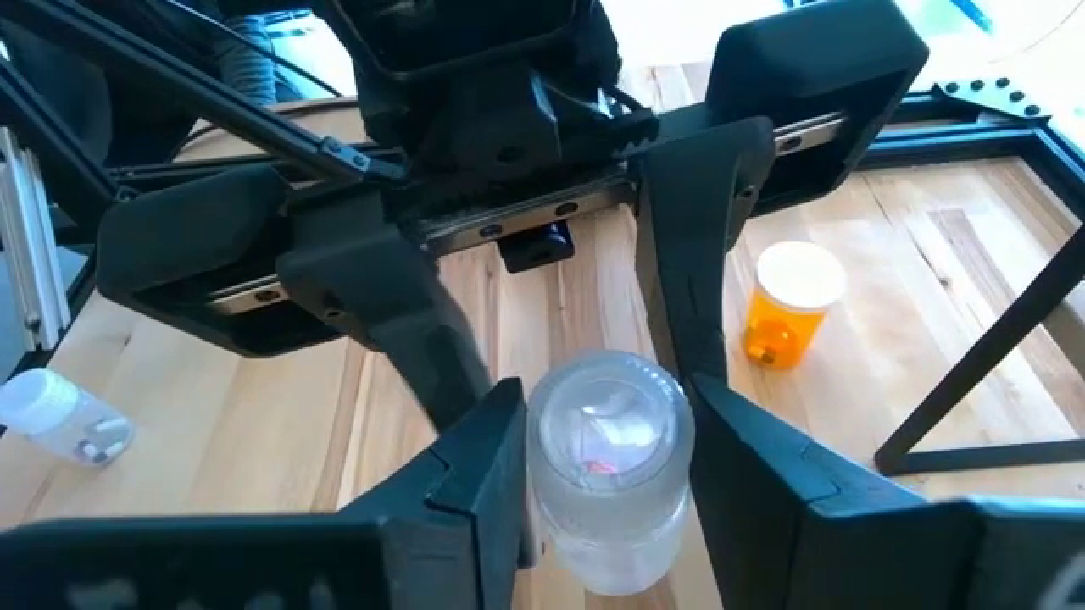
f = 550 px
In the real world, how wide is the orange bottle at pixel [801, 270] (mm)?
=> About 37 millimeters.
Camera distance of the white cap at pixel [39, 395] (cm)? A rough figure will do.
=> I'd estimate 29 centimeters.
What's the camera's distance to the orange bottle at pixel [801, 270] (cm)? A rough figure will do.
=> 29 centimeters, roughly.
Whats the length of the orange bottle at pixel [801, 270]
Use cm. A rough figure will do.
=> About 7 centimeters, I think.
